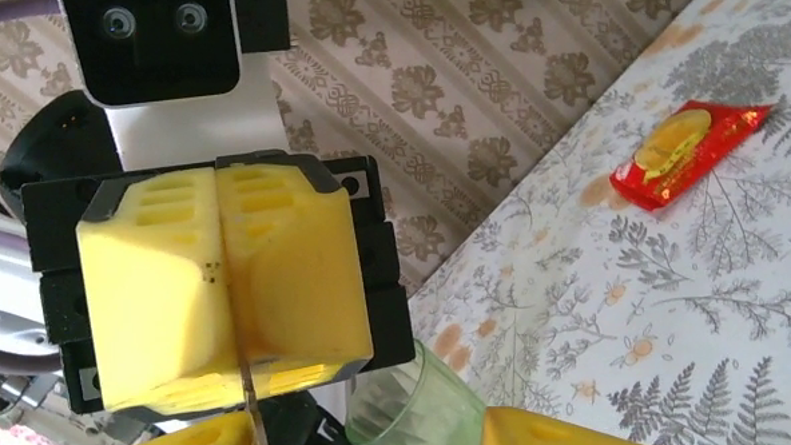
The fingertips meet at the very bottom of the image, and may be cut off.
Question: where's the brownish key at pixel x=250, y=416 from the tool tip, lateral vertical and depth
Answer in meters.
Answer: You'd move 0.020m left, 0.009m up and 0.005m back.

